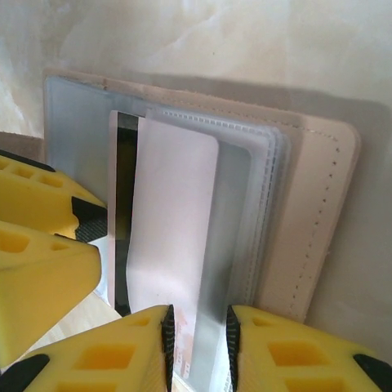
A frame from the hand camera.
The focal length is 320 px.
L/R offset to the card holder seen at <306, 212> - Right: 2.6cm
